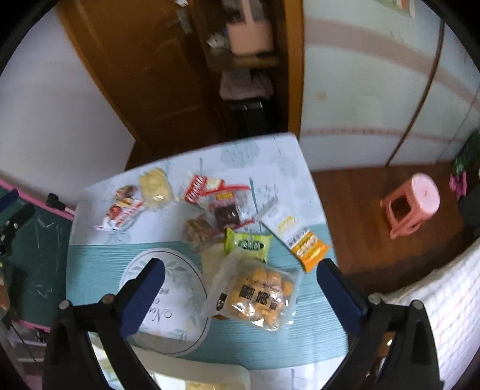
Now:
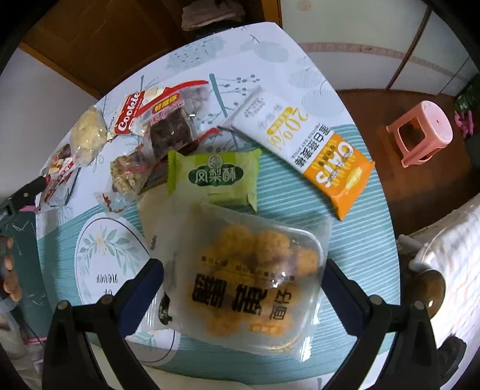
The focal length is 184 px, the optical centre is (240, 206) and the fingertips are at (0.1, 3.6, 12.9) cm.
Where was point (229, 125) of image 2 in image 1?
[259, 219]
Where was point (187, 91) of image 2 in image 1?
[239, 193]
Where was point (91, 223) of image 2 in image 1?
[152, 252]
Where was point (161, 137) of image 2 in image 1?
[221, 217]
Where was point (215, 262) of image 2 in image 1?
[251, 281]
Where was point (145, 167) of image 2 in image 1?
[212, 232]
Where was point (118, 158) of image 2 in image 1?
[192, 221]
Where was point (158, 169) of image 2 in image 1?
[218, 234]
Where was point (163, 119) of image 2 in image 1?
[224, 207]
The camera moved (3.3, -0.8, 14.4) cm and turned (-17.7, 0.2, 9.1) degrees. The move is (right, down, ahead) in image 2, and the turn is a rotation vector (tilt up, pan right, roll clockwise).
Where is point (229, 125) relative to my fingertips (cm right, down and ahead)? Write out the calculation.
Match in image 1: (259, 219)
Lens distortion: too large to triangulate
Depth by eye ≈ 13.8 cm
Right of the camera ≈ -0.9 cm
Down from the camera ≈ -6.5 cm
Offset = (right, down, depth) - fingertips = (-0.9, -6.5, 13.8) - (0.1, 3.6, 12.9) = (-1.0, -10.1, 0.9) cm
Between the fingers? no
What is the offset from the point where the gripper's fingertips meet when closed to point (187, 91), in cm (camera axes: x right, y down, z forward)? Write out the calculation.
Match in image 1: (239, 193)
Lens distortion: too large to triangulate
Depth by eye ≈ 14.0 cm
Right of the camera ≈ -4.9 cm
Down from the camera ≈ -10.7 cm
Offset = (right, down, depth) - fingertips = (-4.9, -10.7, 14.0) - (0.1, 3.6, 12.9) = (-5.0, -14.3, 1.1) cm
Between the fingers? no
